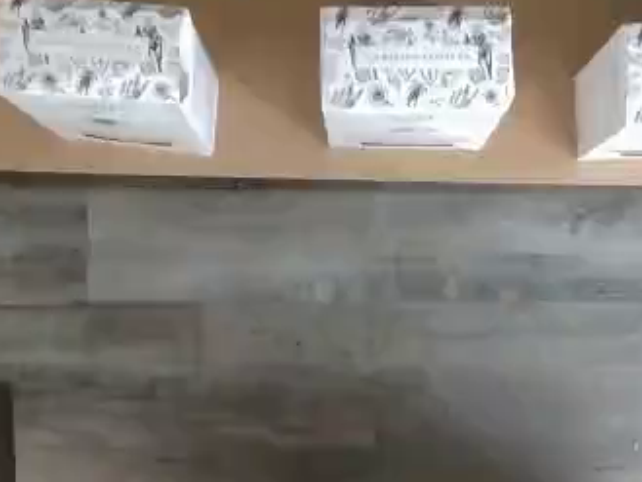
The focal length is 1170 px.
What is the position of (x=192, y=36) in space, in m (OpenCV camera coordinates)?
(-0.085, -0.134, 0.789)

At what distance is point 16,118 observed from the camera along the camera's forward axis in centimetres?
94.3

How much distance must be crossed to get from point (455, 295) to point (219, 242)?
0.672 feet

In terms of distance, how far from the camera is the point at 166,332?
99.5cm

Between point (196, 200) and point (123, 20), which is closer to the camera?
point (123, 20)

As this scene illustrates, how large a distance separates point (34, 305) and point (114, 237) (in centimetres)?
8.9

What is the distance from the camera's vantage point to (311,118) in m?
0.935

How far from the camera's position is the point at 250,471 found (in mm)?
984

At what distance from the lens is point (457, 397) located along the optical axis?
3.222ft

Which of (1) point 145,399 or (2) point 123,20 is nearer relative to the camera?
(2) point 123,20

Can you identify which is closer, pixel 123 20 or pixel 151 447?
pixel 123 20

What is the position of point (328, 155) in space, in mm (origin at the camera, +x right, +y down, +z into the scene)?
(6, -67, 933)

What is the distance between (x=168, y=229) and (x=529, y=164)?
0.306 m

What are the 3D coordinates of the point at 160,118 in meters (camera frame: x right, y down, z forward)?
(-0.108, -0.083, 0.807)

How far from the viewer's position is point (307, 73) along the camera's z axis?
938 millimetres

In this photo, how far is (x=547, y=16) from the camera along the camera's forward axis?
0.939m

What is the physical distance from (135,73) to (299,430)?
0.364 meters

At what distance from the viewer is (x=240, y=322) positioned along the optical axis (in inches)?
39.11

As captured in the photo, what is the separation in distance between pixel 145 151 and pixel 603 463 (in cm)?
45.6

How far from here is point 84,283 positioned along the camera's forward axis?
100.0 cm

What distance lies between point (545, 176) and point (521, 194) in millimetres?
64
